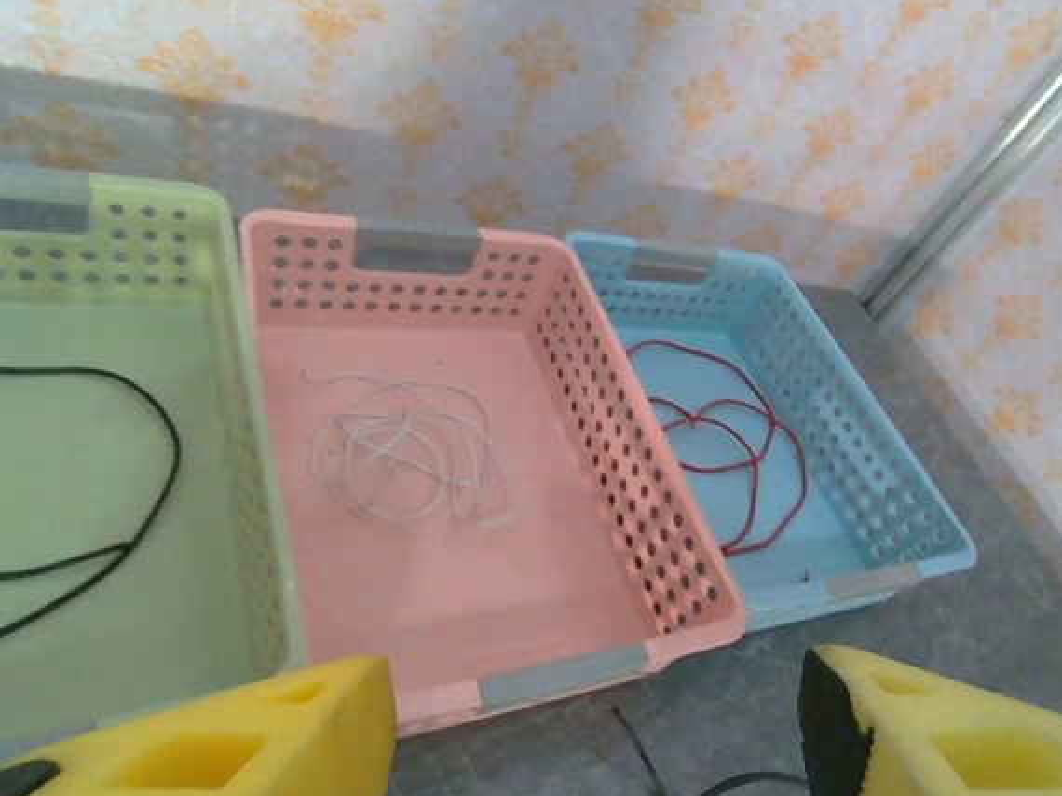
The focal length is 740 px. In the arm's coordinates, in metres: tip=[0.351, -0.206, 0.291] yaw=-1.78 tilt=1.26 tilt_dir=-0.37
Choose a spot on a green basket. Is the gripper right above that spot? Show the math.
Green basket: at (261, 526)
Spot straight below the gripper: below the image
Offset right in the image ≈ -0.062 m
Offset up in the image ≈ 0.143 m
Image right, in the arm's axes = (cos(yaw), sin(yaw)) = (cos(-1.78), sin(-1.78)) = (-0.208, -0.978)
Image up, in the arm's axes = (-sin(yaw), cos(yaw)) = (0.978, -0.208)
Move = offset right · image right + offset up · image up = -0.062 · (-0.208, -0.978) + 0.143 · (0.978, -0.208) = (0.153, 0.031) m
New position = tip + move = (0.351, -0.206) + (0.153, 0.031) = (0.504, -0.175) m
Length of the move = √(0.153² + 0.031²) = 0.156 m
Lined up (within 0.02 m)? 0.156 ≥ 0.02, so no
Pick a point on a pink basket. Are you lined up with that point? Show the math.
Pink basket: at (597, 414)
Spot straight below the gripper: below the image
Offset right in the image ≈ 0.103 m
Offset up in the image ≈ 0.290 m
Image right, in the arm's axes = (cos(yaw), sin(yaw)) = (cos(-1.78), sin(-1.78)) = (-0.208, -0.978)
Image up, in the arm's axes = (-sin(yaw), cos(yaw)) = (0.978, -0.208)
Move = offset right · image right + offset up · image up = 0.103 · (-0.208, -0.978) + 0.290 · (0.978, -0.208) = (0.262, -0.161) m
New position = tip + move = (0.351, -0.206) + (0.262, -0.161) = (0.613, -0.367) m
Length of the move = √(0.262² + (-0.161)²) = 0.308 m
Lined up (within 0.02 m)? 0.308 ≥ 0.02, so no
